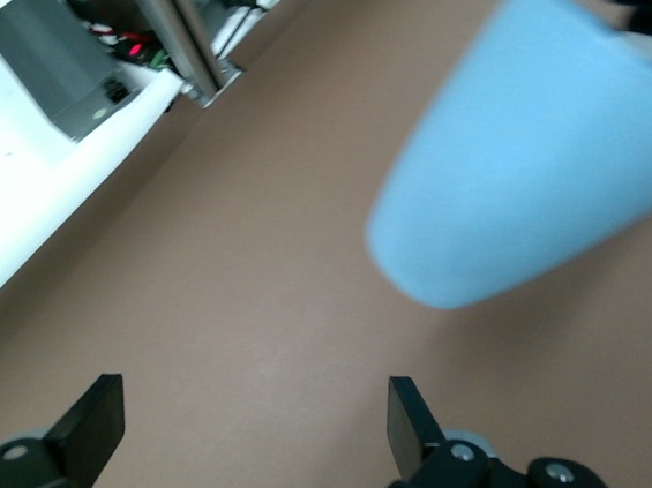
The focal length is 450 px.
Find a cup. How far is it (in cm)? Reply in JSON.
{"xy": [524, 165], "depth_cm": 15.2}
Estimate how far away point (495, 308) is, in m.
0.466
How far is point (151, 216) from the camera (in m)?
0.569
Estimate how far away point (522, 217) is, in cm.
16.0
